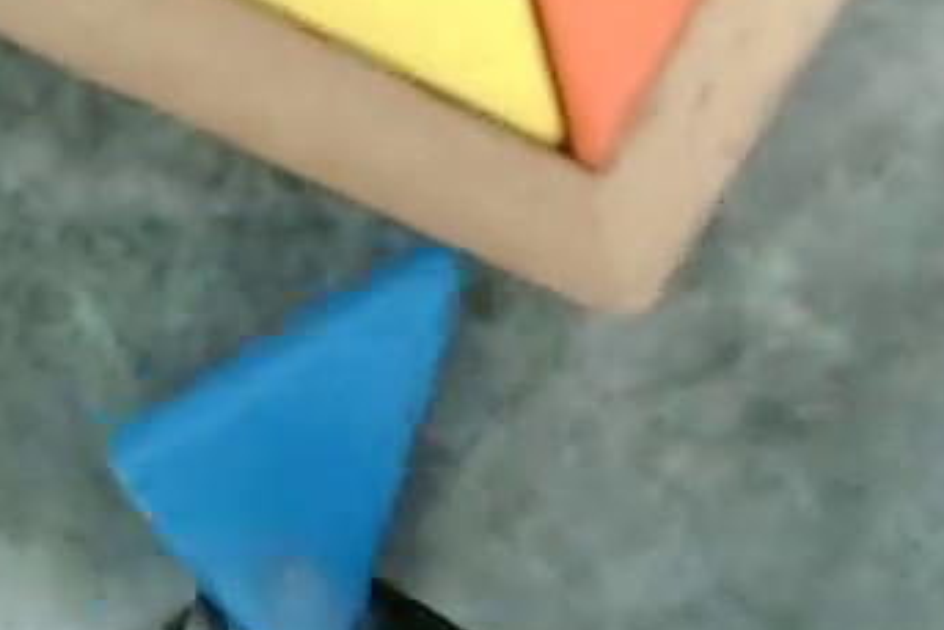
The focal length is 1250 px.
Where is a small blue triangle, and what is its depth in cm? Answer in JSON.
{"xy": [290, 469], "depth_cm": 10.7}
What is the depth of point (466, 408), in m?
0.112
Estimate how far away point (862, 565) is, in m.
0.121
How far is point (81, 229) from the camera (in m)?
0.105
